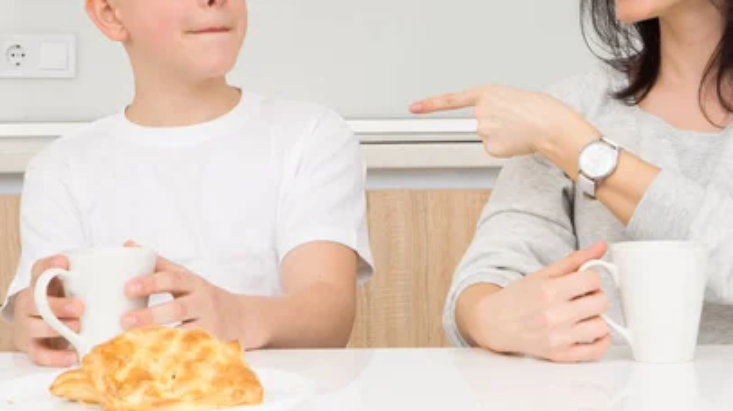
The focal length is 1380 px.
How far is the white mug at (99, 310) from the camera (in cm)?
103.8
